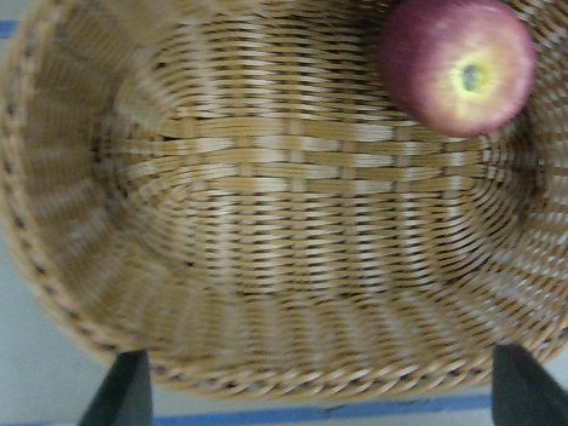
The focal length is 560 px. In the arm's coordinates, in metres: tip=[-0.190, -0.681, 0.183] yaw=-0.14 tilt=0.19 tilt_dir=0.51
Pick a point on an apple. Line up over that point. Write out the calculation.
Apple: at (458, 53)
Going straight down, the gripper lands at: (251, 255)
Gap right in the image ≈ 0.095 m
Gap up in the image ≈ 0.106 m
Image right, in the arm's axes = (cos(yaw), sin(yaw)) = (cos(-0.14), sin(-0.14)) = (0.990, -0.140)
Image up, in the arm's axes = (-sin(yaw), cos(yaw)) = (0.140, 0.990)
Move = gap right · image right + gap up · image up = 0.095 · (0.990, -0.140) + 0.106 · (0.140, 0.990) = (0.109, 0.092) m
New position = tip + move = (-0.190, -0.681) + (0.109, 0.092) = (-0.081, -0.589) m
Distance to move = √(0.109² + 0.092²) = 0.143 m
Lined up already (within 0.02 m)? 0.143 ≥ 0.02, so no
